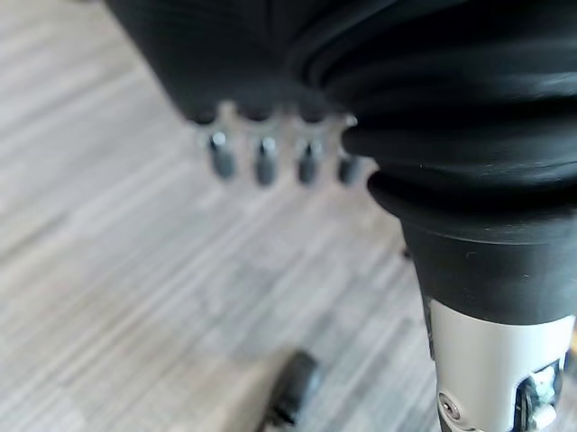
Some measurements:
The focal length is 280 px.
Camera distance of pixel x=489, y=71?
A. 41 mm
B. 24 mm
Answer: A.
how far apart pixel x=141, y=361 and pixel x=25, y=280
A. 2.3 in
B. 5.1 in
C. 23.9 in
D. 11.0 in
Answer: D.
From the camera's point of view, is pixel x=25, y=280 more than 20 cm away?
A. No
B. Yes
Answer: B.
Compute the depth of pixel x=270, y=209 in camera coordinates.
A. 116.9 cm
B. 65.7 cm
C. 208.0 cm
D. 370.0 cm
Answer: B.
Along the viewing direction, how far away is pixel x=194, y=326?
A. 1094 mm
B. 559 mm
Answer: B.
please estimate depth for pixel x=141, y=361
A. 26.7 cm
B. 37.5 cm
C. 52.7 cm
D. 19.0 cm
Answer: C.
